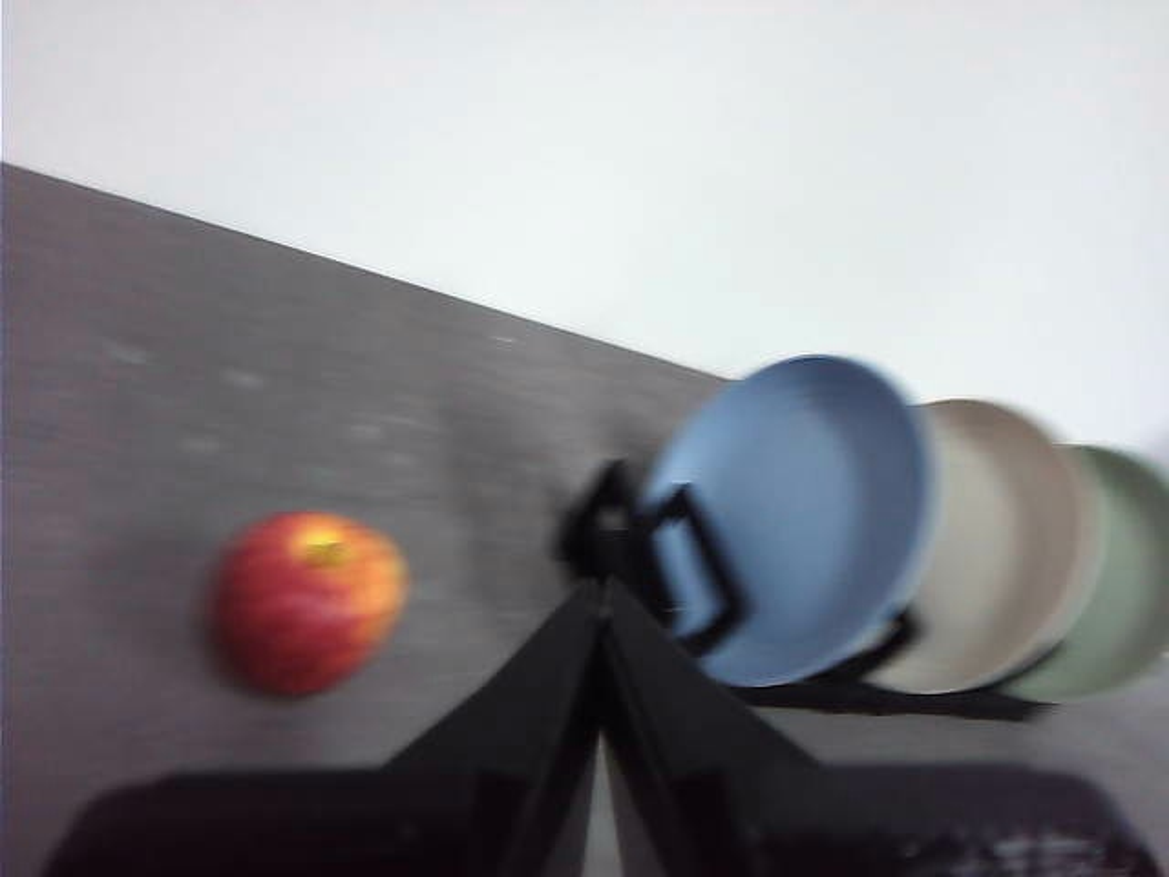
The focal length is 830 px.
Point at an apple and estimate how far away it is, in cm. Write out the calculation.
Location: (305, 598)
Endpoints: (218, 567), (384, 641)
Span in pixels = √((384 − 218)² + (641 − 567)²) = 182 px
Actual span ≈ 7.8 cm
Distance from the camera = focal length × actual span ÷ span in pixels = 830 × 7.8 ÷ 182 = 35.6 cm
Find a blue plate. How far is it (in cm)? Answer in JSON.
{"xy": [797, 512], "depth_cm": 50.7}
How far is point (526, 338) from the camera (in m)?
0.767
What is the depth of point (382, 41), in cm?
59.8
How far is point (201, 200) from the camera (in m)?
0.635
